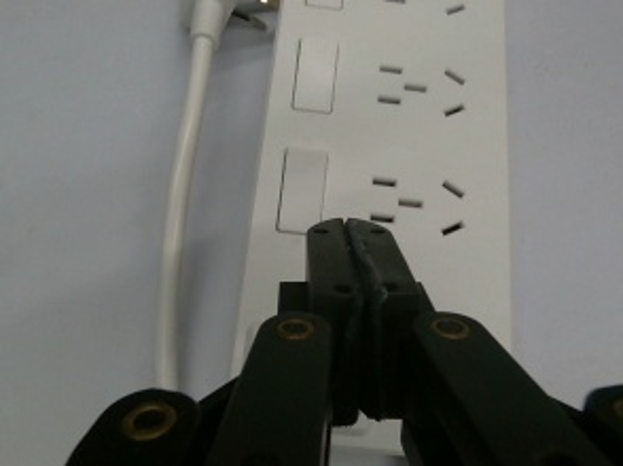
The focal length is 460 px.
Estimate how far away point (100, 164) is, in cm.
17.3
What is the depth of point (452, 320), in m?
0.077
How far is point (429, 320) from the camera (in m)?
0.077
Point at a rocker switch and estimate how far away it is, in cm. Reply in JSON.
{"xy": [301, 191], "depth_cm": 15.1}
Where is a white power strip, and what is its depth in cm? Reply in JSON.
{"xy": [395, 159], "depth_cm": 15.6}
